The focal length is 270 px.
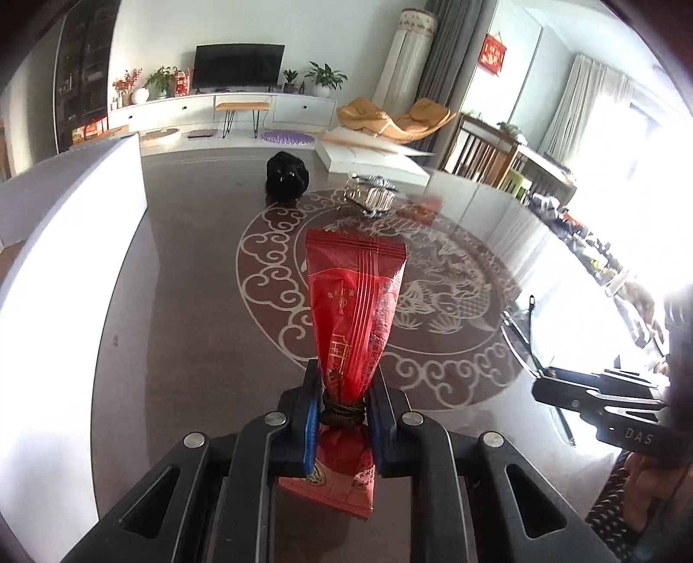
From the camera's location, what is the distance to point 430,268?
28.9 cm

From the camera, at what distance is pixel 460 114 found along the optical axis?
1.827m

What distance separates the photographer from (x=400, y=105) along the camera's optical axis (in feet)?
6.874

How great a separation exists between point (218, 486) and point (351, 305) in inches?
2.97

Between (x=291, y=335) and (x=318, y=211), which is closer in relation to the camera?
(x=291, y=335)

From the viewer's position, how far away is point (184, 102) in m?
1.664

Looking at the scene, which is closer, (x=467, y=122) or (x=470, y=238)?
(x=470, y=238)

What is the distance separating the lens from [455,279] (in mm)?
286

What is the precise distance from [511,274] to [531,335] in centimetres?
11.6

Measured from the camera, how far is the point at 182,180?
1.016 feet

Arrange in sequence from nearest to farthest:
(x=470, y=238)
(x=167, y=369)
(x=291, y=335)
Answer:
(x=167, y=369), (x=291, y=335), (x=470, y=238)

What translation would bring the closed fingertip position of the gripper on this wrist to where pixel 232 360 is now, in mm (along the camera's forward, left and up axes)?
(36, 71, -6)

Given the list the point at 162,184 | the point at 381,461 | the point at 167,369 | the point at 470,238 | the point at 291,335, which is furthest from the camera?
the point at 470,238

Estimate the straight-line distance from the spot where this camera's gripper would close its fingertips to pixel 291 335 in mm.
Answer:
70

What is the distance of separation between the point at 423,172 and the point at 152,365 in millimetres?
532

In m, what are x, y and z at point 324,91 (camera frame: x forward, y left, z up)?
(2.093, 0.150, 2.107)

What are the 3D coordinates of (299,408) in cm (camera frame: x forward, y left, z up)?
(8.3, 1.3, -3.5)

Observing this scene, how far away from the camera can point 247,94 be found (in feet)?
5.988

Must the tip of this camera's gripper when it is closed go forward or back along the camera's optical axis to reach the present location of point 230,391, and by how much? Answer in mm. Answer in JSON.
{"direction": "forward", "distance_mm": 22}

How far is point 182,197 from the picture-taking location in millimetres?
282

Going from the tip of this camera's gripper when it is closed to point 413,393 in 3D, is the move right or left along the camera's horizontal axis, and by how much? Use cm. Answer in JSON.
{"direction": "right", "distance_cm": 5.4}

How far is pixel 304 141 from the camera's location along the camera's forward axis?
6.805ft

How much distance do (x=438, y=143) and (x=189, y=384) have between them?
278.9 centimetres

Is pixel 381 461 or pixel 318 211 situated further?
pixel 318 211

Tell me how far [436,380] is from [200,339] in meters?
0.178

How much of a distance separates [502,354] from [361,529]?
0.203m

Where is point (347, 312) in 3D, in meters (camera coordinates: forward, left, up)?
(0.093, -0.003, -0.004)
